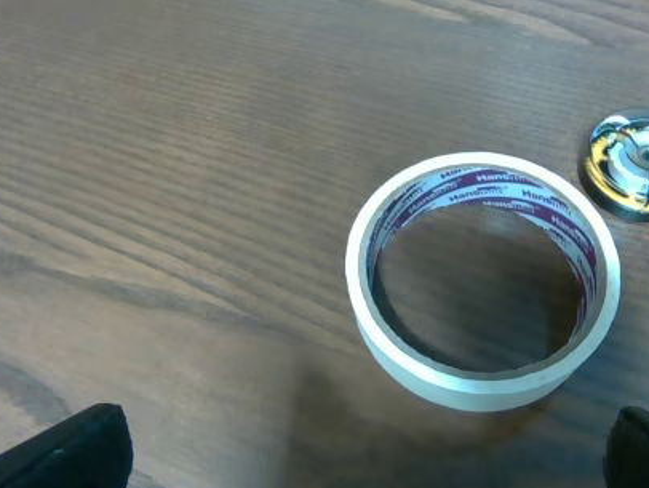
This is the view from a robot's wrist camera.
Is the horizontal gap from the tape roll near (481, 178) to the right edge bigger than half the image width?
no
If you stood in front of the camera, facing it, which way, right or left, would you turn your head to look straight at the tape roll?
left
